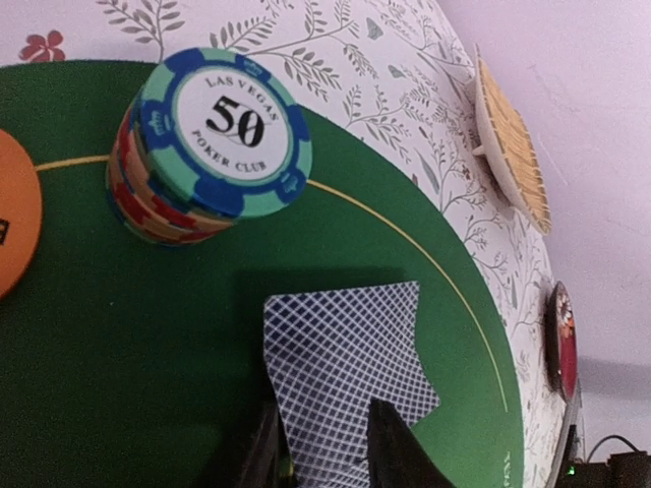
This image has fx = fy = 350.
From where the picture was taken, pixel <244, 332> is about 0.099 metres away.
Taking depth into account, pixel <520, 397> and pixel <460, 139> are 0.227 metres apart.
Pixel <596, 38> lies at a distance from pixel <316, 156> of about 0.507 metres.
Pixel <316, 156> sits 0.139 metres from the camera.
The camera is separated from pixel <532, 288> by 0.330 metres.
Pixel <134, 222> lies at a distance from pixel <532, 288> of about 0.379 metres.
